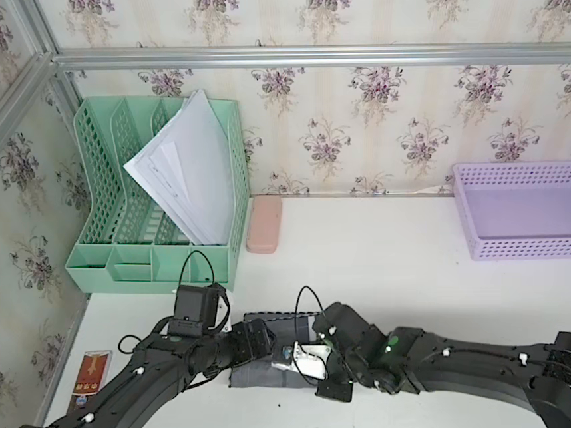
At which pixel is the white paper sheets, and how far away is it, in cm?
(187, 166), 96.6 cm
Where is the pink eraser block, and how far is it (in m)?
(264, 218), 1.181 m
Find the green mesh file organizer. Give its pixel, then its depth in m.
(128, 241), 1.091 m
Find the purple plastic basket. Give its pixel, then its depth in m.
(554, 208), 1.198 m
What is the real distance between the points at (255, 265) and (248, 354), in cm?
34.5
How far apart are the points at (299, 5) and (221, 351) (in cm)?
65.1
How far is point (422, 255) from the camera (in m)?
1.11
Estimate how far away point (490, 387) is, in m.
0.54
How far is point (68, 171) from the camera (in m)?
1.06
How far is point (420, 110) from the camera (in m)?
1.10
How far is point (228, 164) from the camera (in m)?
1.04
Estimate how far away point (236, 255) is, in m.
1.10
